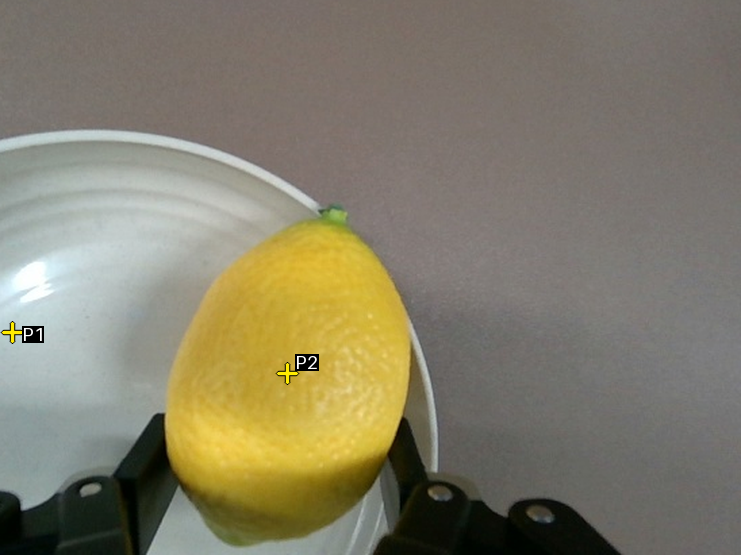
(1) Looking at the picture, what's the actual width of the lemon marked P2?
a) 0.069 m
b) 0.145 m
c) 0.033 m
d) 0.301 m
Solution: a
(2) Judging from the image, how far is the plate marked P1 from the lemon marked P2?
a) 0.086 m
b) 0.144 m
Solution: a
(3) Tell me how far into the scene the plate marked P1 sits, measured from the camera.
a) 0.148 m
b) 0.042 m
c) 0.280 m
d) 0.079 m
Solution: a
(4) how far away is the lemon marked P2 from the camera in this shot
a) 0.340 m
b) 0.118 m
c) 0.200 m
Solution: b
